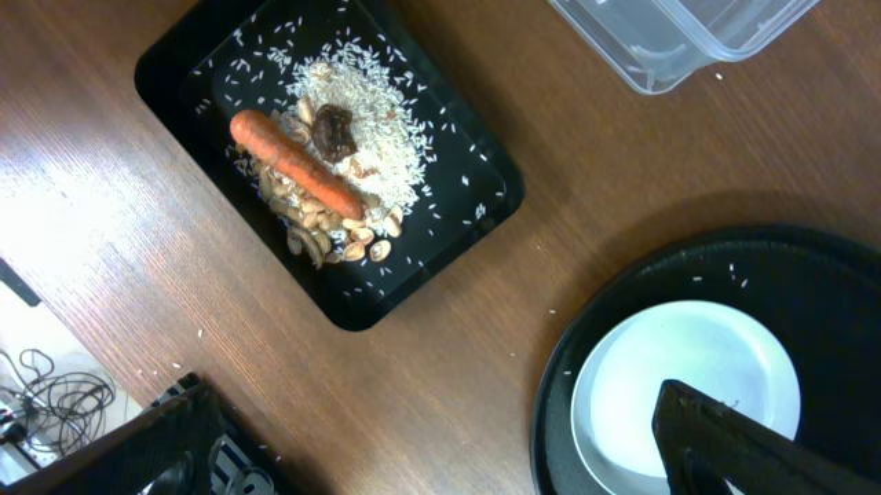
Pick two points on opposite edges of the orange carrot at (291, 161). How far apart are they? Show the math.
Actual size ≈ 12.1 cm
Edges: (236, 117), (362, 217)
Size in the image = √((362 - 236)² + (217 - 117)²) = 161 px
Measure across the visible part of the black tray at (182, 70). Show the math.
Actual size ≈ 19.4 cm
Edges: (237, 208), (422, 52)
Size in the image = √((422 - 237)² + (208 - 52)²) = 242 px
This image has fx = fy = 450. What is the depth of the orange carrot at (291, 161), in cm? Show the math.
Depth = focal length × actual size / size in the image = 450 × 12.1 / 161 = 33.8 cm
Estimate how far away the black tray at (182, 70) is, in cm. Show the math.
Depth = focal length × actual size / size in the image = 450 × 19.4 / 242 = 36.1 cm
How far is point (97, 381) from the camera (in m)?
1.220
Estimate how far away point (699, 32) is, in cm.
25.8
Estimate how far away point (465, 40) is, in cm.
36.3
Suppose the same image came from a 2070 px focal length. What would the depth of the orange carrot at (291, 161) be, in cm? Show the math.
Depth = focal length × actual size / size in the image = 2070 × 12.1 / 161 = 155.6 cm
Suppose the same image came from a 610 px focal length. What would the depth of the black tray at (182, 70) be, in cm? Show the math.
Depth = focal length × actual size / size in the image = 610 × 19.4 / 242 = 48.9 cm
